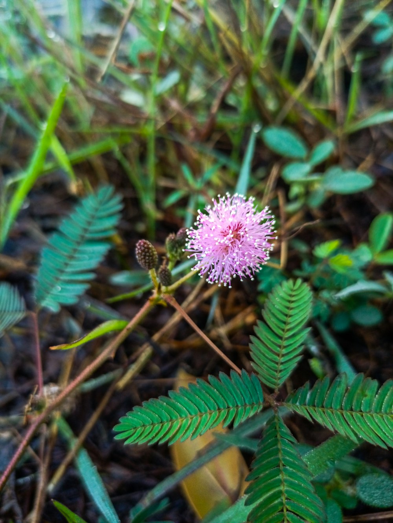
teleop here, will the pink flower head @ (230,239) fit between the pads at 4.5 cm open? yes
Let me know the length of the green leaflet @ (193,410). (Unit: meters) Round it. 0.03 m
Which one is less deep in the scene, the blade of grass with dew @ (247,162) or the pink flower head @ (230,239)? the pink flower head
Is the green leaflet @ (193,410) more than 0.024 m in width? no
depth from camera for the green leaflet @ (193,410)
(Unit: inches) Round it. 5 in
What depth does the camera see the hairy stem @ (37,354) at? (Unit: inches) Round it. 6 in
